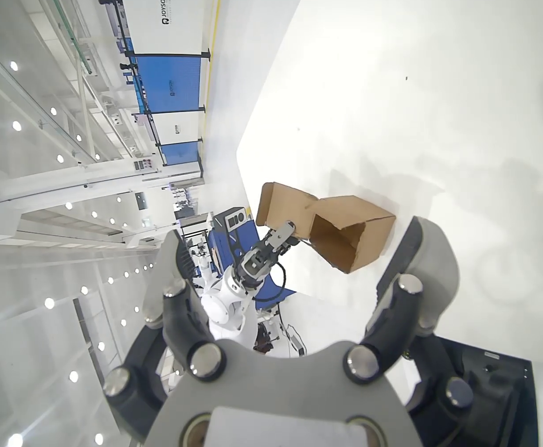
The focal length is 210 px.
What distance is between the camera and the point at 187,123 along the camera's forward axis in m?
4.300

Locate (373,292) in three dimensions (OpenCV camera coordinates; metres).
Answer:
(0.191, 0.126, 0.380)

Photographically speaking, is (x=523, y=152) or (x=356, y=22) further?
(x=356, y=22)

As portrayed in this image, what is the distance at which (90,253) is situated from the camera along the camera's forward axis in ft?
16.745

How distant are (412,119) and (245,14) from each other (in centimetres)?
270.5

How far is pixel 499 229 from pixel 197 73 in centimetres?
425.1

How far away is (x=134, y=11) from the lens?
7.395 feet

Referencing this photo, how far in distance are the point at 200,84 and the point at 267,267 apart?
13.824 ft

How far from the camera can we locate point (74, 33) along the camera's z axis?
11.789 ft

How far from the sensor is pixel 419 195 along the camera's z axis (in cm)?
26.0

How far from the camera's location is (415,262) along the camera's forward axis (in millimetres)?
77

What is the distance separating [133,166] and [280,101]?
5230mm

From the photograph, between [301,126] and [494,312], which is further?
[301,126]

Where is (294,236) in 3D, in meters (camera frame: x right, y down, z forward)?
(0.048, 0.023, 0.387)

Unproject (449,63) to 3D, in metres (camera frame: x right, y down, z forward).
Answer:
(0.187, -0.168, 0.193)

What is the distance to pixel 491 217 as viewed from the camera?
7.74 inches

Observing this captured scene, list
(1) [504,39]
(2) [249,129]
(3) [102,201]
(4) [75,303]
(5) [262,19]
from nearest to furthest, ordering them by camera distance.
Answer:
1. (1) [504,39]
2. (2) [249,129]
3. (5) [262,19]
4. (4) [75,303]
5. (3) [102,201]

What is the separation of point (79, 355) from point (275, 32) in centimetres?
603.1

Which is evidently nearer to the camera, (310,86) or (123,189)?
(310,86)

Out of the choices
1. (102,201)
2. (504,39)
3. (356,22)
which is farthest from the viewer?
(102,201)

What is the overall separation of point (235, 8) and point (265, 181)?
270.1cm

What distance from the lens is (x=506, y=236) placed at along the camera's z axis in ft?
0.618

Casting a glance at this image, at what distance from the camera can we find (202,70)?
333.9 cm
